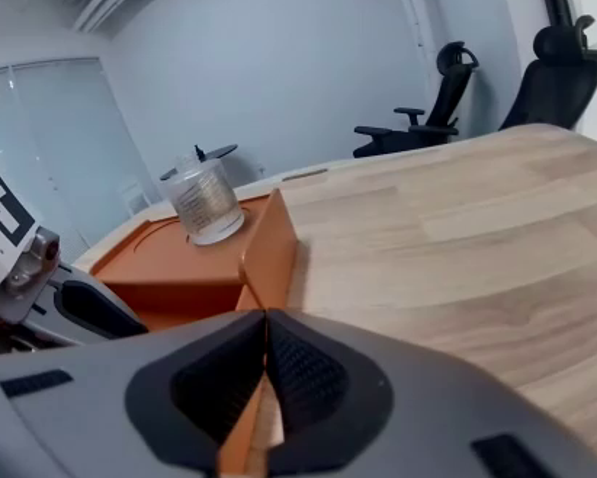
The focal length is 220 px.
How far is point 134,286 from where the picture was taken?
18.8 centimetres

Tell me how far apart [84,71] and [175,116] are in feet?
3.874

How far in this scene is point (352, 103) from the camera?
166.0 centimetres

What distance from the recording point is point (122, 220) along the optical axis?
187.2cm

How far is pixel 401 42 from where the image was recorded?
1.288 metres

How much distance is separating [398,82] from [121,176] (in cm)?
286.6

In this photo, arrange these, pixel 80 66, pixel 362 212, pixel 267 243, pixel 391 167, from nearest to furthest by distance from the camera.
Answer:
pixel 267 243 → pixel 362 212 → pixel 391 167 → pixel 80 66

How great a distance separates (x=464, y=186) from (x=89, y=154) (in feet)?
8.715

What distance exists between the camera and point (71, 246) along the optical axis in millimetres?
1370

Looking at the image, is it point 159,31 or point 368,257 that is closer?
point 368,257

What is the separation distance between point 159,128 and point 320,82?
1780 millimetres

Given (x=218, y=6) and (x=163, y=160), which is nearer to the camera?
(x=218, y=6)

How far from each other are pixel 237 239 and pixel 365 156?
55.17 inches

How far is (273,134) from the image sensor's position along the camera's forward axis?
190.7 centimetres

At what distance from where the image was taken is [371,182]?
39.2cm

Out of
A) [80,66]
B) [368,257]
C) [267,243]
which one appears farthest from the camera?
[80,66]

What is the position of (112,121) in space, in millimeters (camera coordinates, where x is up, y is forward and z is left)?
(1223, 1643, 2004)

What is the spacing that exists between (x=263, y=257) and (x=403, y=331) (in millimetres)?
128

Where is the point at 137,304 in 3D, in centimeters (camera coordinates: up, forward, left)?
(-8.2, 21.2, 18.0)

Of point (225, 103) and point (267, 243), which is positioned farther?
point (225, 103)

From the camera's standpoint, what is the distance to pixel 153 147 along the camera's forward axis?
2028mm

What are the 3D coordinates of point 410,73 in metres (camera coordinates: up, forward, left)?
(1.304, 1.428, -0.976)

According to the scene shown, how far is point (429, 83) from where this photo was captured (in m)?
1.175
